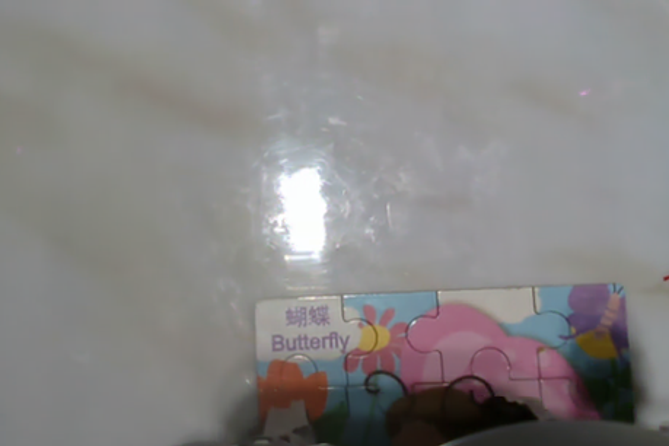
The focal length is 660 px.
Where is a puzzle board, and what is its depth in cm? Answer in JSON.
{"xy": [531, 337], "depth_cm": 21.5}
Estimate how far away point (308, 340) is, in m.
0.216
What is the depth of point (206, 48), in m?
0.224
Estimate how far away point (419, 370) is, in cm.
21.5
